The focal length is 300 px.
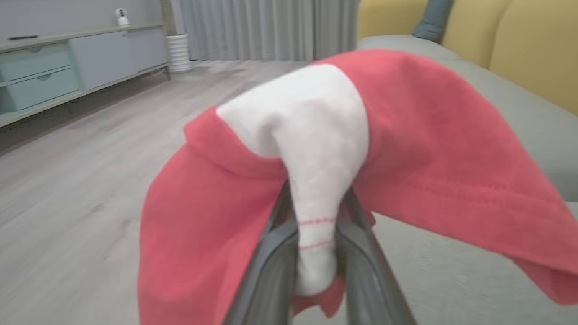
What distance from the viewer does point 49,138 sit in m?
1.774

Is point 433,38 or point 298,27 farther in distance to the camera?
point 298,27

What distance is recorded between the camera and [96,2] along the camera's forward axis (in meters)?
2.500

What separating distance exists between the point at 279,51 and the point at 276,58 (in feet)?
0.287

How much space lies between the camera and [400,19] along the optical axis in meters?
2.445

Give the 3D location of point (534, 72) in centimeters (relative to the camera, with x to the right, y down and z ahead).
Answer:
(88.5, -32.7, 99.6)

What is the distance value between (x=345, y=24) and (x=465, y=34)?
203.2cm

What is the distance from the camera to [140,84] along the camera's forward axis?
111.62 inches

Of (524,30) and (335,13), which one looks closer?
(524,30)

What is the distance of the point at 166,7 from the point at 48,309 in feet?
9.911

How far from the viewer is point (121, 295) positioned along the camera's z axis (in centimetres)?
78.5

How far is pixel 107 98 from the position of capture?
96.66 inches

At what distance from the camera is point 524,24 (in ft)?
3.518

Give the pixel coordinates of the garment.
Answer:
(446, 158)

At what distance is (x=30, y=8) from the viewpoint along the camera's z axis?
1999 millimetres

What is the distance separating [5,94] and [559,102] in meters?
2.404

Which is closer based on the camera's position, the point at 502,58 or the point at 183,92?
the point at 502,58

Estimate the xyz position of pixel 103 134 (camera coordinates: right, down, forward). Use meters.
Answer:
(-1.026, -0.154, 1.757)
